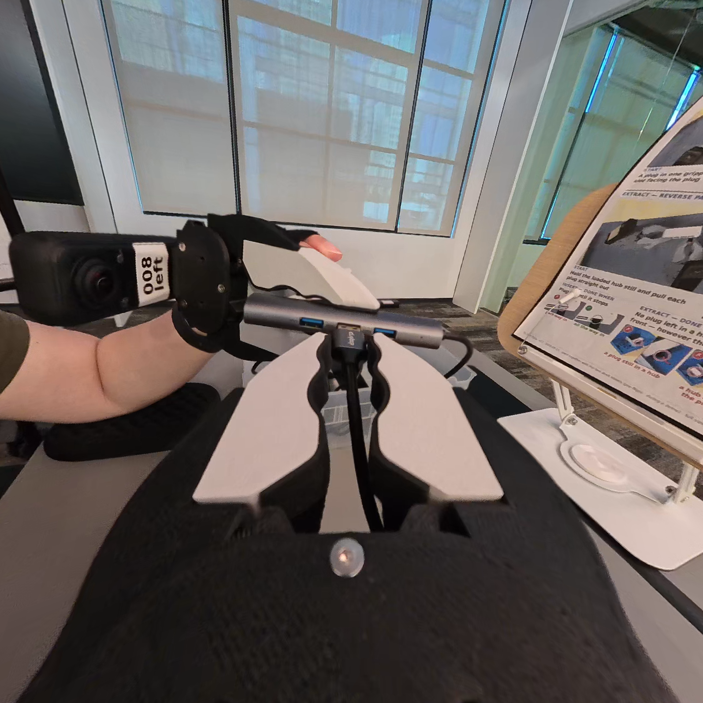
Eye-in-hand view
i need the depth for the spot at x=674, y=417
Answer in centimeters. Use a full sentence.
The spot at x=674, y=417 sits 26.2 cm from the camera.

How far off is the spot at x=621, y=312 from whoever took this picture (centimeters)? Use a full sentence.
Seen from the camera, the spot at x=621, y=312 lies at a depth of 31.9 cm.

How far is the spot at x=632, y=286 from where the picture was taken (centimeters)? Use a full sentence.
Seen from the camera, the spot at x=632, y=286 lies at a depth of 31.7 cm.

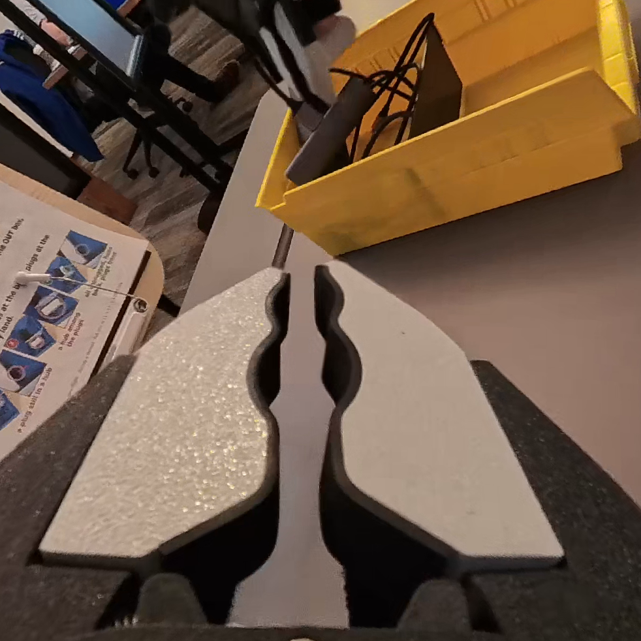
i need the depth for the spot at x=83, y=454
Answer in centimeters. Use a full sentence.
The spot at x=83, y=454 sits 7.6 cm from the camera.

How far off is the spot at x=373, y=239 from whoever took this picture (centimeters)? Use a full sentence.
Seen from the camera, the spot at x=373, y=239 lies at a depth of 49.8 cm.

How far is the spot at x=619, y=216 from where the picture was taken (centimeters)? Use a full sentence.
Seen from the camera, the spot at x=619, y=216 lies at a depth of 36.5 cm.

